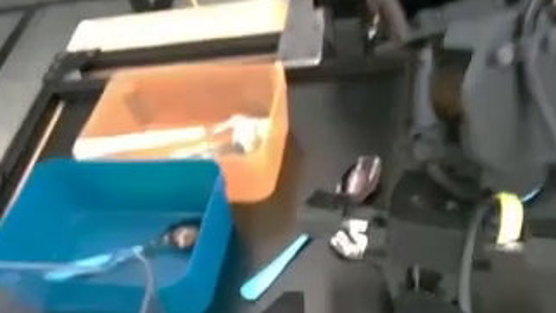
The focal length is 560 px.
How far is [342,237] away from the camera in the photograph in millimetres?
445

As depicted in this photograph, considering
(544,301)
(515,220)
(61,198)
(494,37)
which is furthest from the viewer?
(61,198)

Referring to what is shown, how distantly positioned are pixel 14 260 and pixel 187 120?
0.22m

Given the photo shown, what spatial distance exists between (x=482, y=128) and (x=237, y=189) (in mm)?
280

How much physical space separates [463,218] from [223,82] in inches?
12.84

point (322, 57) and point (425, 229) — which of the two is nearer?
point (425, 229)

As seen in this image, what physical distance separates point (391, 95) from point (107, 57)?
361 millimetres

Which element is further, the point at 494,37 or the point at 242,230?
the point at 242,230

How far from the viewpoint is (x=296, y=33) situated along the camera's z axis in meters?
0.67

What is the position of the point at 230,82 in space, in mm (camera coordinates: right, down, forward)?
(-46, -73, 572)

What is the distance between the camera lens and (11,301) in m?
0.50

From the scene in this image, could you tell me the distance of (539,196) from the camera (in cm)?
46.0

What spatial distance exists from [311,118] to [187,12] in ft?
0.94

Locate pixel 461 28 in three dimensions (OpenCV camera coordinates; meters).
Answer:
(0.092, -0.063, 0.281)

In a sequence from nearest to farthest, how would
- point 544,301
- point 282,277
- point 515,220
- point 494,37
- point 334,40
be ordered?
1. point 494,37
2. point 515,220
3. point 544,301
4. point 282,277
5. point 334,40

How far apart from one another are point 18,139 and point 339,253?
396 millimetres

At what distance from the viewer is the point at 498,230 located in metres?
0.31

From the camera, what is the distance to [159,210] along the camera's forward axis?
0.54m

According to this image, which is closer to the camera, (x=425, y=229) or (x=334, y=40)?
(x=425, y=229)

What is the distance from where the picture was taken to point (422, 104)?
32.8 cm

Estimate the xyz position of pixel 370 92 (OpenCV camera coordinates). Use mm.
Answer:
(98, -66, 593)

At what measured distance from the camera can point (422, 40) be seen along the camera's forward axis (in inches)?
12.39

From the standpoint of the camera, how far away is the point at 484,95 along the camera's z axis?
26.4 cm
